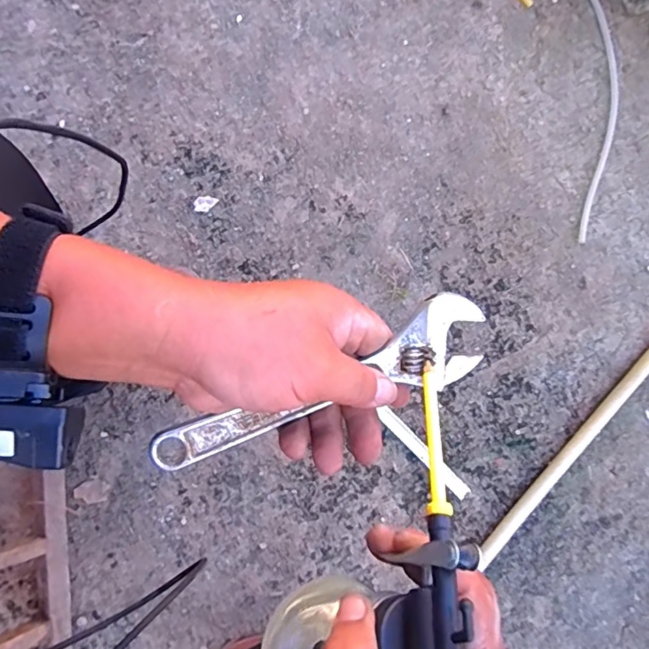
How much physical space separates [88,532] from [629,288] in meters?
0.83

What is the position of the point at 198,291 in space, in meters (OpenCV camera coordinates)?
(-0.060, -0.016, 0.245)

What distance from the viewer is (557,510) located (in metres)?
0.73

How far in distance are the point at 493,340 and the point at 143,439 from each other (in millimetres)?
509

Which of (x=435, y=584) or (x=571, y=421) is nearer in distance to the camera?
(x=435, y=584)

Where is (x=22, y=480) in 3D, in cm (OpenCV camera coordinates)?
(-40.9, 21.1, 71.1)

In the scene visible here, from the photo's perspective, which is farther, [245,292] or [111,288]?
[245,292]

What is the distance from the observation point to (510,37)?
0.76m

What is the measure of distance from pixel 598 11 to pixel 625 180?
0.859 feet

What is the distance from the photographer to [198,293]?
9.63 inches

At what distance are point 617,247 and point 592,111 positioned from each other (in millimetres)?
208

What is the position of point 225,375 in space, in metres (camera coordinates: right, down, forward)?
(-0.045, 0.023, 0.238)

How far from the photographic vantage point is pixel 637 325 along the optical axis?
0.75m

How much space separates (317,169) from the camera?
0.75 m

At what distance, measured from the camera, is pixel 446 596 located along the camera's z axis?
0.738 ft

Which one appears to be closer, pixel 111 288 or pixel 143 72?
pixel 111 288

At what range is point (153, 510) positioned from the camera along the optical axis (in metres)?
0.71

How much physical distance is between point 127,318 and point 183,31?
0.69 metres

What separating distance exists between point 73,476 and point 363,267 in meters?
0.49

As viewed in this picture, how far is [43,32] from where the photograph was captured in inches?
29.31

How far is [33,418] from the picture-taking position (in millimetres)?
240
